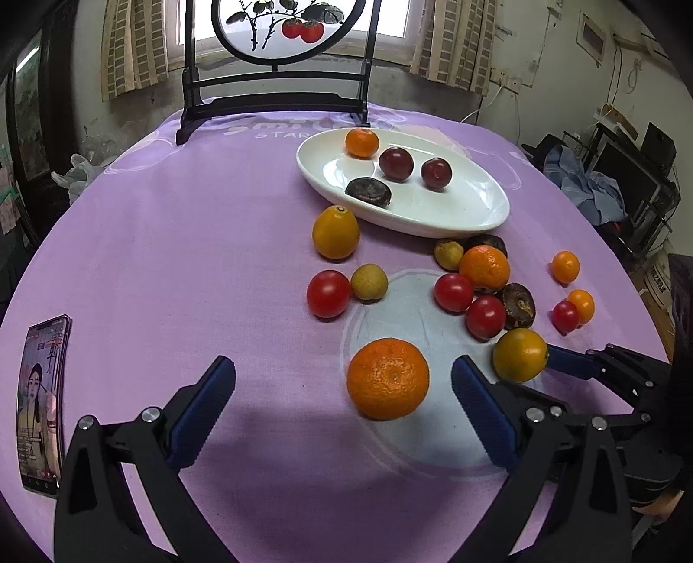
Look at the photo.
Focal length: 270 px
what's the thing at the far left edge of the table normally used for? It's a smartphone, used for calls, messages and watching videos.
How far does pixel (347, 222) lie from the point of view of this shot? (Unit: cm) 19.4
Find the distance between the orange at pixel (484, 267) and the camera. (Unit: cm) 18.3
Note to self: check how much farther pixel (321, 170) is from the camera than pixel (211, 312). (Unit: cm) 12.2
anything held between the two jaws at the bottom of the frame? No, the jaws are open
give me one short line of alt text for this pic Assorted small fruits and a white plate on a purple tablecloth, with an open black gripper in front.
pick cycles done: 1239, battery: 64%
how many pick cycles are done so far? 1239 cycles
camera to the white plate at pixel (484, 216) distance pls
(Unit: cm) 27.0
